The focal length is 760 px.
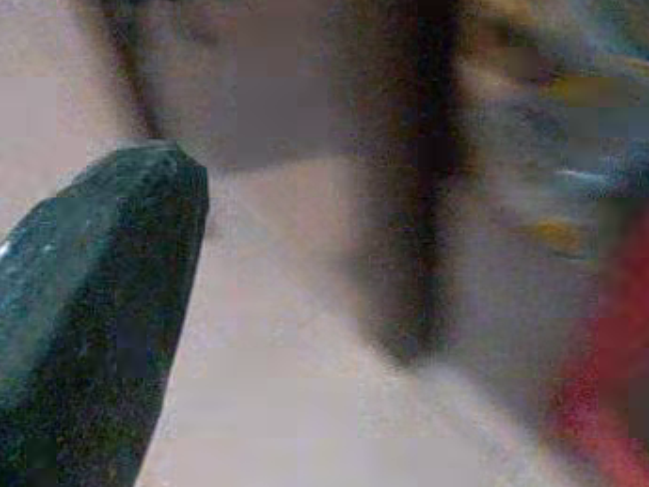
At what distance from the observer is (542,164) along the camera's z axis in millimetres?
854

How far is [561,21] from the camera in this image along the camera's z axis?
765 millimetres

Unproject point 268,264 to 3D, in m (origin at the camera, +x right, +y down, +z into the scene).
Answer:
(-0.067, 0.024, 0.957)

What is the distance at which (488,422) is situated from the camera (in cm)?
81.9

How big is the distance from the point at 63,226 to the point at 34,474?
24mm

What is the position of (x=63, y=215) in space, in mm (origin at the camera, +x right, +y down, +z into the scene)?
(-26, -3, 81)

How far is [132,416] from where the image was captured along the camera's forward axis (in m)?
0.080

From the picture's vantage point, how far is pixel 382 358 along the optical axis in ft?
2.862

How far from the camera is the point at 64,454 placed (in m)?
0.070

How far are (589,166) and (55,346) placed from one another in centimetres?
81.8

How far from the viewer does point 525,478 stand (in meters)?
0.782

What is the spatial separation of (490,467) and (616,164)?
0.345 meters

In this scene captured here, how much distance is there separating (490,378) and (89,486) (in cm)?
80.8

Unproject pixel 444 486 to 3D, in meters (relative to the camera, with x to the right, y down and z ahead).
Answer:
(0.123, 0.243, 0.787)

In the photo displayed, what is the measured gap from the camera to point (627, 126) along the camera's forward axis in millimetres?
761

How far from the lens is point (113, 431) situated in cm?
7.7

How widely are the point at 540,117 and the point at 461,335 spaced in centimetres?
26.4

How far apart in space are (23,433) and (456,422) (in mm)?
795
